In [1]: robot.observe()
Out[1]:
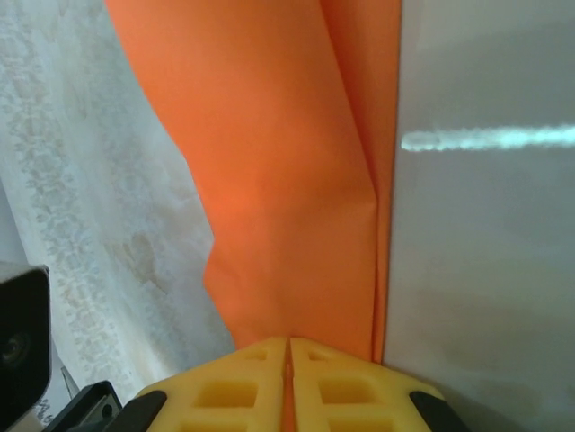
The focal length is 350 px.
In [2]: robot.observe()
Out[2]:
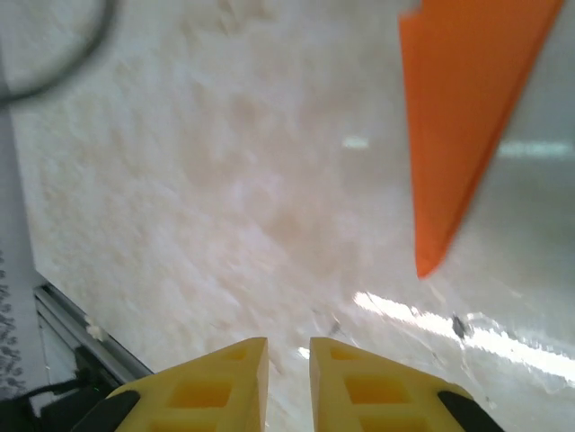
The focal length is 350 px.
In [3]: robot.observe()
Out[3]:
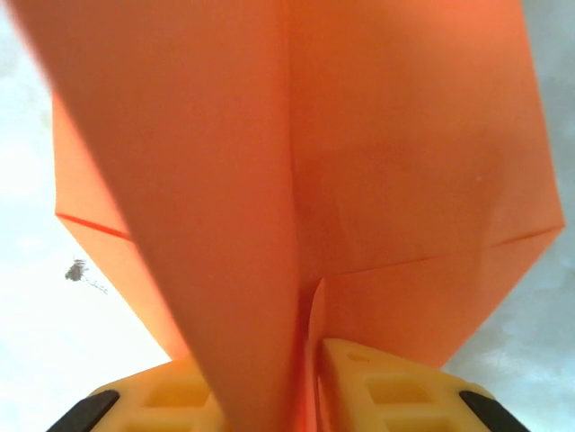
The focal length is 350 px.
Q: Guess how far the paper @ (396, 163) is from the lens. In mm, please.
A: 82
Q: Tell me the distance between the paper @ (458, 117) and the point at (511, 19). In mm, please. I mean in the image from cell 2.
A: 30
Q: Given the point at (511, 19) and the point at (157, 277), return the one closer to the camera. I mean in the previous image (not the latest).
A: point at (511, 19)
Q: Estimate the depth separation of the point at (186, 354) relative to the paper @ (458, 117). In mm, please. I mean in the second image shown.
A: 150
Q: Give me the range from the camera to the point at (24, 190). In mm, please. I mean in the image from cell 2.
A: 512
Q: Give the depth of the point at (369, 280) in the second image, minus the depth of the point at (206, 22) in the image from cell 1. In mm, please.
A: 71
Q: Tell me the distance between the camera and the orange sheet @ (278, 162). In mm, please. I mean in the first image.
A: 81
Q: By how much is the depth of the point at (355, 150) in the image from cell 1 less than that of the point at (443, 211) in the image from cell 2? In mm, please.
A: 59
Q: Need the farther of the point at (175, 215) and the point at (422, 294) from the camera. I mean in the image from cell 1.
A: point at (175, 215)
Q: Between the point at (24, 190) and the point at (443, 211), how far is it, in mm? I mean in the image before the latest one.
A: 587
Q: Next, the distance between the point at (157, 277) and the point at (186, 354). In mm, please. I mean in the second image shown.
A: 63
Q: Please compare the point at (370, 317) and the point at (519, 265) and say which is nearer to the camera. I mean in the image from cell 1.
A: point at (519, 265)
